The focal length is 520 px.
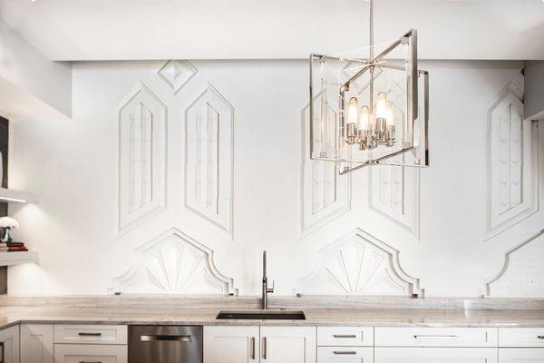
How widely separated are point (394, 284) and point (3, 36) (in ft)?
9.48

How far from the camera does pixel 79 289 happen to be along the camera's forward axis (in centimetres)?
368

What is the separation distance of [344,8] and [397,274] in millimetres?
1859

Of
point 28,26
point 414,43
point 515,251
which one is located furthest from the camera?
point 515,251

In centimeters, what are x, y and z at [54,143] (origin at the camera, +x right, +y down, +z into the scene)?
(-155, -27, 373)

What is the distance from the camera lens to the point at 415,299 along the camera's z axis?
141 inches

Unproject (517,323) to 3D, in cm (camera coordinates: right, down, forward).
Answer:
(144, 83, 307)

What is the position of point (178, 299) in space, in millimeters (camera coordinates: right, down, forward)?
(-645, 814, 3594)

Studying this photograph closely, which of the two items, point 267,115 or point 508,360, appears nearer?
point 508,360

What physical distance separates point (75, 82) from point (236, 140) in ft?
4.05

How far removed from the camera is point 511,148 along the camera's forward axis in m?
3.68

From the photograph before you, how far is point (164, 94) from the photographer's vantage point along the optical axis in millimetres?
3748

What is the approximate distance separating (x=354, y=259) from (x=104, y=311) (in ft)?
5.66

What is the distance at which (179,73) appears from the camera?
3754 mm

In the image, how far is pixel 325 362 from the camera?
122 inches

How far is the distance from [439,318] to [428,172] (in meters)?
1.02

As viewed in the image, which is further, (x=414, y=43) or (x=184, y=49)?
(x=184, y=49)

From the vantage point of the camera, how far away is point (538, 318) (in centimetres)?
324

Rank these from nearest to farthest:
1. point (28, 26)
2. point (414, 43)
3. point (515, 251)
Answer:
point (414, 43) → point (28, 26) → point (515, 251)

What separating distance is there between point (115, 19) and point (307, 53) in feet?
3.97

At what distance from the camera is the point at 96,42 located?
10.4 feet

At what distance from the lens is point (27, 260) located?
140 inches
